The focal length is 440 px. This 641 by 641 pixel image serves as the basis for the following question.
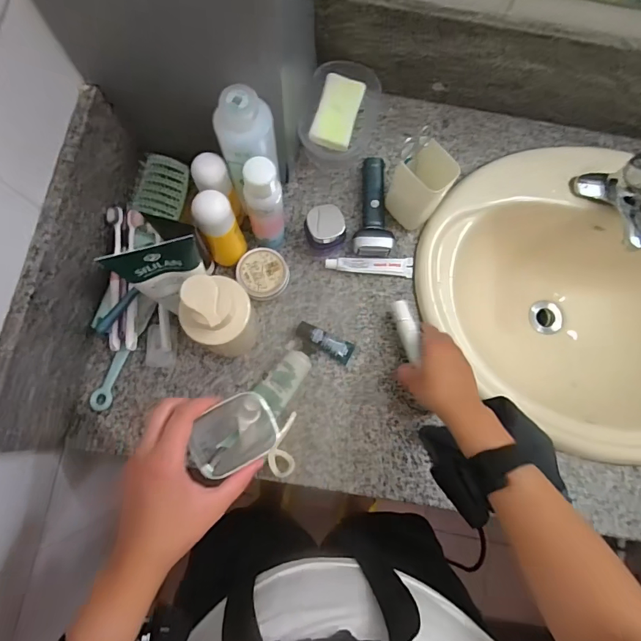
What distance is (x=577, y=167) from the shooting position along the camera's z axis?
0.65 m

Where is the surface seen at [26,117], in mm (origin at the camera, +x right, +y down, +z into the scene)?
(-297, -205, 442)

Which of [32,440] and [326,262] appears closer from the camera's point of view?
[32,440]

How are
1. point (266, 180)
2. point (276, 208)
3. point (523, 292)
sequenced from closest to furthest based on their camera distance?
point (266, 180), point (276, 208), point (523, 292)

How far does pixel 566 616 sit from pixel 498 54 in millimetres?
634

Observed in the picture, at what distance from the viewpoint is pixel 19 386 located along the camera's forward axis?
0.45m

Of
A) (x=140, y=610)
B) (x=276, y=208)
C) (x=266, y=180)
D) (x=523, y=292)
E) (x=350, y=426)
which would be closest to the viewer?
(x=140, y=610)

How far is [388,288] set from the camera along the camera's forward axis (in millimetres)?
622

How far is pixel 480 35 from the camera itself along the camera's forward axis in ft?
1.84

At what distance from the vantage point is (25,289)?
1.457ft

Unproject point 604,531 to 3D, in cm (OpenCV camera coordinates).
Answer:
(36.3, 27.0, 56.0)

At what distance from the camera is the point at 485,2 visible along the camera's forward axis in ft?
1.73

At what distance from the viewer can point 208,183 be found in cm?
49.1

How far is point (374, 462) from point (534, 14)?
1.919ft

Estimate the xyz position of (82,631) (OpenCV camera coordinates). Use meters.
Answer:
(-0.167, 0.219, 0.308)

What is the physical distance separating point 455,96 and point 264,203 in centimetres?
36.5

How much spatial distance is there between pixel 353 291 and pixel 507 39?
377 mm

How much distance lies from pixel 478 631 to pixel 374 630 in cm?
12.5

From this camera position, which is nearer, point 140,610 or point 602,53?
point 140,610

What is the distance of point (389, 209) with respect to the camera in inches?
24.78

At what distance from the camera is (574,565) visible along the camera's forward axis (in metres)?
0.35

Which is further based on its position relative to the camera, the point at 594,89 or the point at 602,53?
the point at 594,89

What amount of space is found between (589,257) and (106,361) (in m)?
0.73
